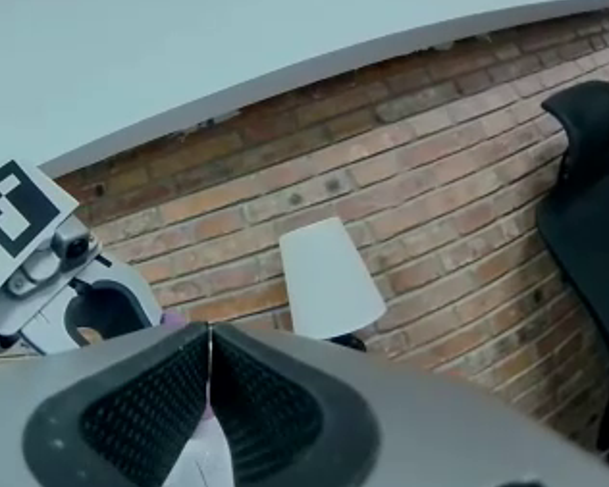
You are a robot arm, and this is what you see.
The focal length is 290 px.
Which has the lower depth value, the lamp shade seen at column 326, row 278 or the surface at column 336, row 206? The lamp shade seen at column 326, row 278, it seems.
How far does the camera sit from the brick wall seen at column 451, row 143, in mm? Roughly 667 mm.
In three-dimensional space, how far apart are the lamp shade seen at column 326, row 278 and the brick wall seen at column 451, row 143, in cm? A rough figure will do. Best guess: 46 cm.
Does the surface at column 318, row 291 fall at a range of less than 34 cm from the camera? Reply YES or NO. NO
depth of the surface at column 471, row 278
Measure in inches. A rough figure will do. 26 in from the camera.
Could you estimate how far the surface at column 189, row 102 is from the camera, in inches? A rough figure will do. About 19 in.
